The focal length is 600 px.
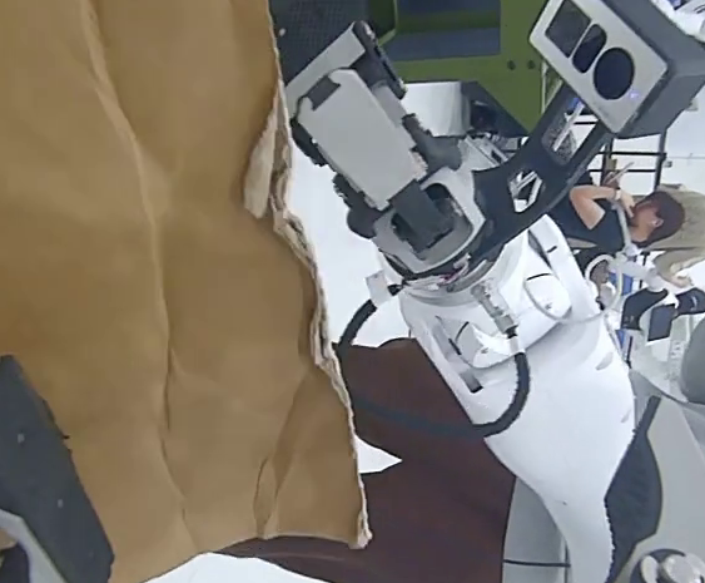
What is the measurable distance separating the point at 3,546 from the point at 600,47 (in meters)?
0.26

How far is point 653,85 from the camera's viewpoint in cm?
22.7

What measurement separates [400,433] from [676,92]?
1.876ft

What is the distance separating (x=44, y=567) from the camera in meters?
0.08

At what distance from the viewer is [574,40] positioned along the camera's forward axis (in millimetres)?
252

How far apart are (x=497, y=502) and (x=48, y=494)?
0.66 metres

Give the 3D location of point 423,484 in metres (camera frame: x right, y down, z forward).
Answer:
(0.090, 0.240, 0.726)

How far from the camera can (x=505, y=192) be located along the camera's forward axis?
0.30m

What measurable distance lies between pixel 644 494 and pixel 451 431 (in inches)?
24.36

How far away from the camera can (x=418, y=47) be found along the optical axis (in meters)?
1.05

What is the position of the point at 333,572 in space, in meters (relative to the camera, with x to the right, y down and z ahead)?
(-0.024, 0.366, 0.744)

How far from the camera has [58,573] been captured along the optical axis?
0.265 feet

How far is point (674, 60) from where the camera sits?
0.22 m

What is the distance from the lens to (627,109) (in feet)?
0.78

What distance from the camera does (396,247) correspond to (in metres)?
0.27

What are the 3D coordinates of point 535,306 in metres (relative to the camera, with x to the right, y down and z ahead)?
(0.110, 0.009, 0.362)
